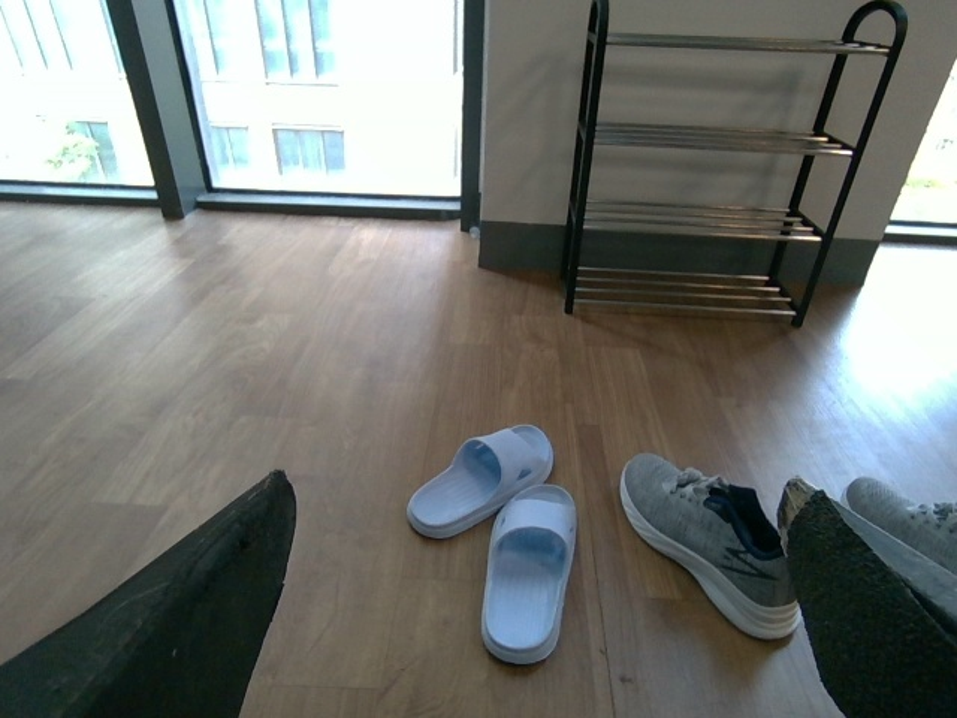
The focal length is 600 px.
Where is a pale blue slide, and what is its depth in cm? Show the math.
Position in the image: (533, 534)
Opposite edges: (488, 568), (567, 579)
Span in pixels = √((567 − 488)² + (579 − 568)²) = 80 px
Actual span ≈ 8.6 cm
Distance from the camera = focal length × actual span ÷ span in pixels = 600 × 8.6 ÷ 80 = 64.5 cm
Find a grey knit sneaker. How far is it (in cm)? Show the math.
Position in the image: (709, 524)
Opposite edges: (688, 571), (756, 498)
Span in pixels = √((756 − 688)² + (571 − 498)²) = 100 px
Actual span ≈ 11.3 cm
Distance from the camera = focal length × actual span ÷ span in pixels = 600 × 11.3 ÷ 100 = 67.8 cm
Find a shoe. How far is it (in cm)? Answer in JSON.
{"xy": [924, 527], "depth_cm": 67.6}
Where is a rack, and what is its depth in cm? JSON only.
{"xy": [779, 225], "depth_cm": 131.0}
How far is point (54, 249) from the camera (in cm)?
157.3
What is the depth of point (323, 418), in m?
0.923
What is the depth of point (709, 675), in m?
0.586
